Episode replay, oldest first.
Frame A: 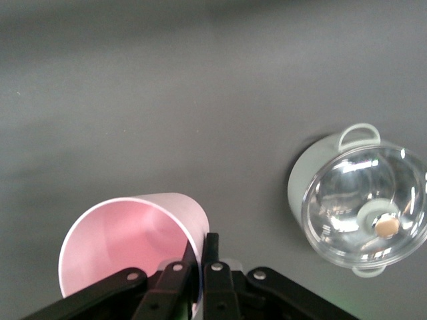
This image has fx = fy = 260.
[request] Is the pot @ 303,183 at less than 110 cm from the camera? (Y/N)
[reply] Y
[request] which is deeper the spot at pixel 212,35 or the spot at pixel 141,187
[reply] the spot at pixel 141,187
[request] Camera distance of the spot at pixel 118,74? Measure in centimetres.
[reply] ~54.6 cm
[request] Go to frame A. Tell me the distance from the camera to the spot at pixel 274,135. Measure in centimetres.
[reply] ~56.3 cm
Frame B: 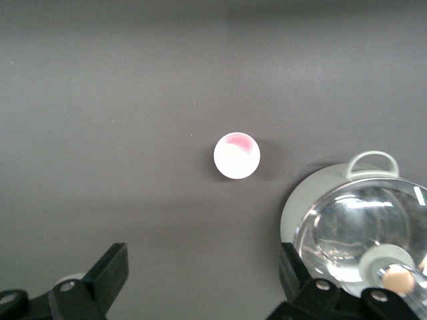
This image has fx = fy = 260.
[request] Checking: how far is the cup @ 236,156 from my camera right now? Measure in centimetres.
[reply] ~47.8 cm
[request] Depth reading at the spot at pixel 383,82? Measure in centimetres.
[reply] ~46.1 cm
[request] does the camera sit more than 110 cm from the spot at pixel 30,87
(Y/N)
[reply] N
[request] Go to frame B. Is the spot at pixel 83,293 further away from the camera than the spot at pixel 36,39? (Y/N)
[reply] N
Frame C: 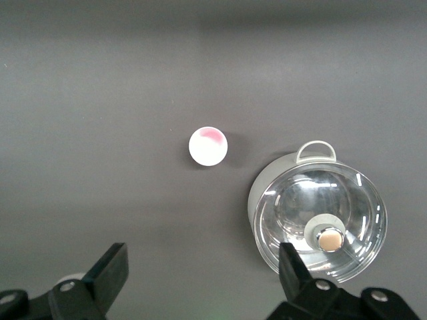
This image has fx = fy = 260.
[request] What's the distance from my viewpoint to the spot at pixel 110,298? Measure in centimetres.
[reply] ~13.1 cm
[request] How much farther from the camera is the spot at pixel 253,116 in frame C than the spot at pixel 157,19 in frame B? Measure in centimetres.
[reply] 8.9 cm
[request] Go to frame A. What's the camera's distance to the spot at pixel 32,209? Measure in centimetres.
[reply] ~64.1 cm
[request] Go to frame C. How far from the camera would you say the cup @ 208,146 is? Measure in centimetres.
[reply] ~54.8 cm
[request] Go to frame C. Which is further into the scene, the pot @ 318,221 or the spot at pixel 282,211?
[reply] the spot at pixel 282,211
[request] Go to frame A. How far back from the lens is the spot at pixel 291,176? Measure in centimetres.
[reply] ~55.0 cm
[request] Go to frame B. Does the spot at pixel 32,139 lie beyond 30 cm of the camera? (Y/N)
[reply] Y
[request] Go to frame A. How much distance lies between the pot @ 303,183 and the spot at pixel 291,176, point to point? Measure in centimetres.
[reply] ~7.2 cm
